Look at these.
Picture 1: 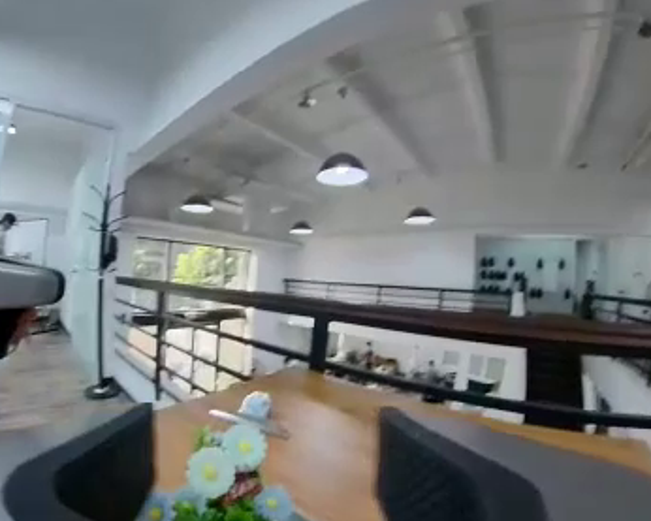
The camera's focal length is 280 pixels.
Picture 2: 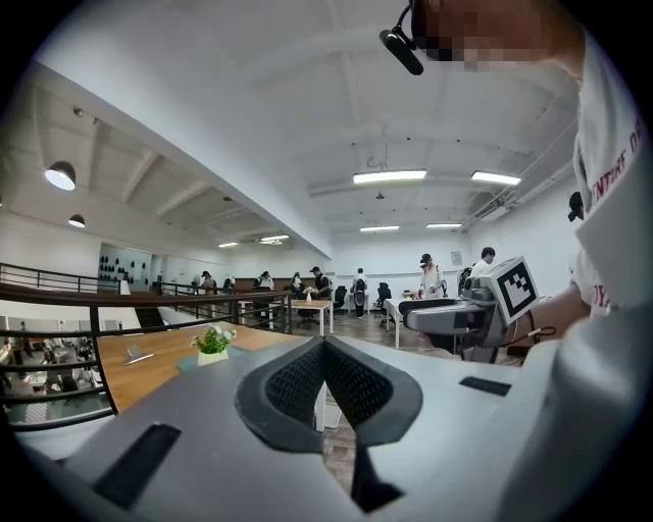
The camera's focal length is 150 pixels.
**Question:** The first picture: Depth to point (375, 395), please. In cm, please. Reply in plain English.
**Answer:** The z-distance from the camera to point (375, 395) is 72.3 centimetres.

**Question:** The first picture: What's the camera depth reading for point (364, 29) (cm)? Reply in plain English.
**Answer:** Looking through the camera, point (364, 29) is about 106.8 centimetres away.

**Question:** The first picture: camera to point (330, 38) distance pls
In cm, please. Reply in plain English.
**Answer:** The distance between the camera and point (330, 38) comes out to 113.0 centimetres.

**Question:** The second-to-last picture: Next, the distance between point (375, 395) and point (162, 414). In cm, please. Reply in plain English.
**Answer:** The estimated distance from point (162, 414) to point (375, 395) is 53.0 centimetres.

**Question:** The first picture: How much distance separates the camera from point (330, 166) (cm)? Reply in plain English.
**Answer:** From the lens, point (330, 166) is about 288.6 centimetres away.

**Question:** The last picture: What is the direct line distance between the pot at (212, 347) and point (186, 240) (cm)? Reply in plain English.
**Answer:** A string stretched from the pot at (212, 347) to point (186, 240) would measure 669.5 centimetres.

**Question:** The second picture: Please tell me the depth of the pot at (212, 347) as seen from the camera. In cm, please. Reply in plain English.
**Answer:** By my estimate, the pot at (212, 347) is 46.9 centimetres from the camera.

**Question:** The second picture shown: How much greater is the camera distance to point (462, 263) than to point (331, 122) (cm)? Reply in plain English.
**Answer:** Depth-wise, point (462, 263) exceeds point (331, 122) by 296.7 centimetres.

